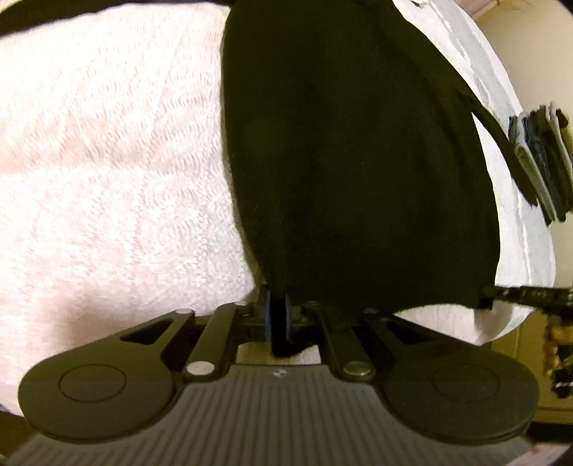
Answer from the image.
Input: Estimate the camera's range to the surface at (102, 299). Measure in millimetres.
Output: 122 mm
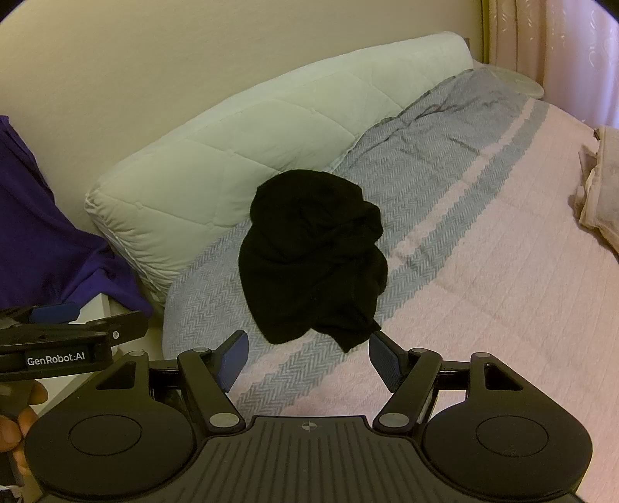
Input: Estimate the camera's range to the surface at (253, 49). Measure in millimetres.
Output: 542 mm
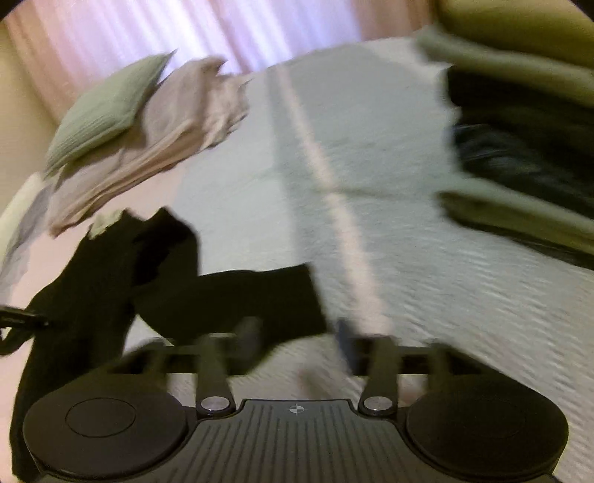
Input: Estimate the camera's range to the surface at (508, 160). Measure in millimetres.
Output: 178 mm
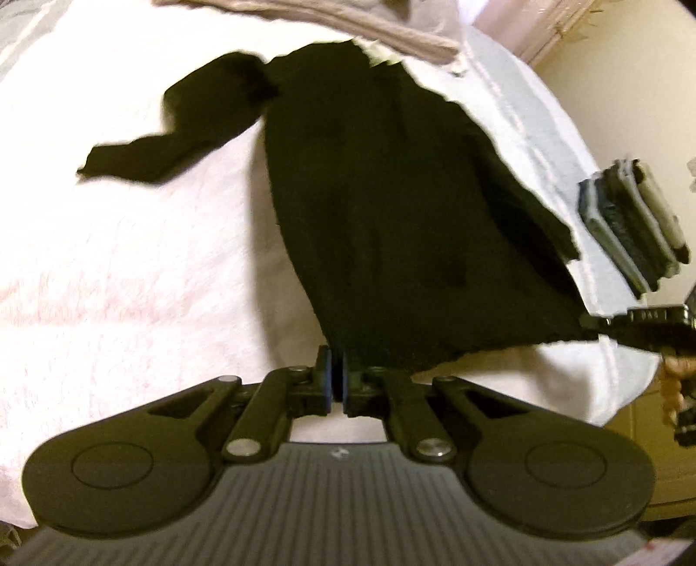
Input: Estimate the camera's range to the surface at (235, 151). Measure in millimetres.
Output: 318 mm
